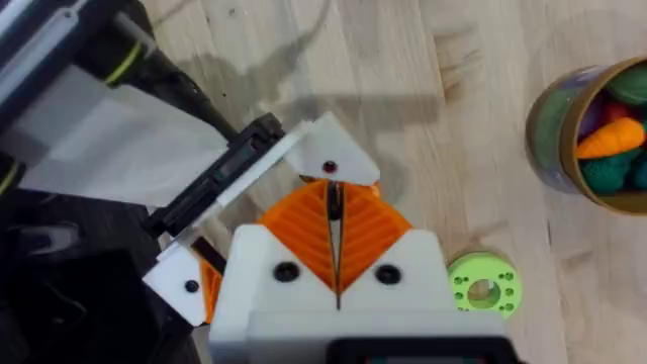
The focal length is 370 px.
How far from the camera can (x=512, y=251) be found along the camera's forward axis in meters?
0.434

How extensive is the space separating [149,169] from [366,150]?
0.853ft

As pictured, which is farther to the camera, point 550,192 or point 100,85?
point 550,192

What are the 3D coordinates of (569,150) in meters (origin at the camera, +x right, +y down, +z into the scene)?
(0.208, -0.023, 0.318)

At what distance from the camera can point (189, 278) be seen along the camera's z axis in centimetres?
25.7

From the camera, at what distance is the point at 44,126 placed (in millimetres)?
139

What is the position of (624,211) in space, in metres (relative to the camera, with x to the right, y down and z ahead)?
(0.260, 0.031, 0.324)

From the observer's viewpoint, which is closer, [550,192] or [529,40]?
[529,40]

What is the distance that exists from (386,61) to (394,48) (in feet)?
0.052

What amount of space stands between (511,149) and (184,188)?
0.348 m

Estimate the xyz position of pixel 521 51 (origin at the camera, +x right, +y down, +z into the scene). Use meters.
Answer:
(0.205, -0.133, 0.392)

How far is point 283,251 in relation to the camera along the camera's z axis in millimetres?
152

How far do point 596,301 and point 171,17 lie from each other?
587mm

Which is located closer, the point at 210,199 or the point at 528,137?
the point at 210,199

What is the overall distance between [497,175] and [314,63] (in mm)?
239

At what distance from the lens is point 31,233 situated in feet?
4.270

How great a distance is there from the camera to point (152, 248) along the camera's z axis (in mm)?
1366

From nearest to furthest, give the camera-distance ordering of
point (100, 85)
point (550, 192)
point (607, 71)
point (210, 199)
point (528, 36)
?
point (100, 85), point (210, 199), point (607, 71), point (528, 36), point (550, 192)

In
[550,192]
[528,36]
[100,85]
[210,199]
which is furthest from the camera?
[550,192]

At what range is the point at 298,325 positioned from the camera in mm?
108

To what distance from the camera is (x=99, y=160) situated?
6.67 inches

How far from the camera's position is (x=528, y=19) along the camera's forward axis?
1.268ft

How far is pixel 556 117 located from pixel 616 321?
0.289 meters
